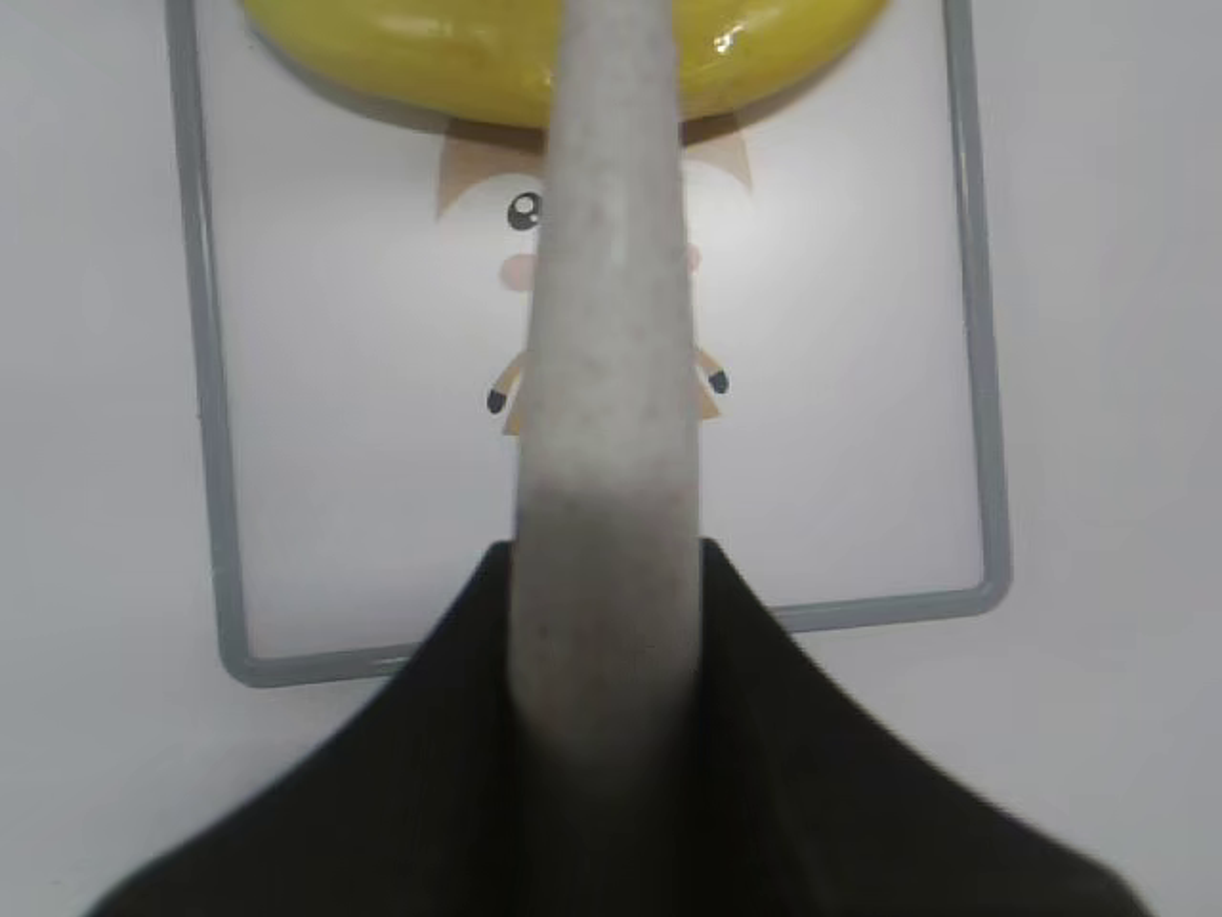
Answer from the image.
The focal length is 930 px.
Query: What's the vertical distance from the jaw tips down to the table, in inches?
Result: The drop is 6 inches.
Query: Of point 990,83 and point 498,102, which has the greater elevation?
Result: It's point 498,102.
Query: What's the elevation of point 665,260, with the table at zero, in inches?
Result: It's 7 inches up.
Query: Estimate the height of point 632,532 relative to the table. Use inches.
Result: Its height is 7 inches.
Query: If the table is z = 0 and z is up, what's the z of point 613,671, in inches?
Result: It's 7 inches up.
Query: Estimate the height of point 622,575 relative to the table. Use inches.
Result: Its height is 7 inches.
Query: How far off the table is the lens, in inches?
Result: The camera is at 11 inches.
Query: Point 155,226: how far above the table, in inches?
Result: Its height is 0 inches.
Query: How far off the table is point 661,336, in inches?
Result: Its height is 7 inches.
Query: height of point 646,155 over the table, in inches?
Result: Its height is 7 inches.
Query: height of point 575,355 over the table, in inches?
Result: It's 7 inches up.
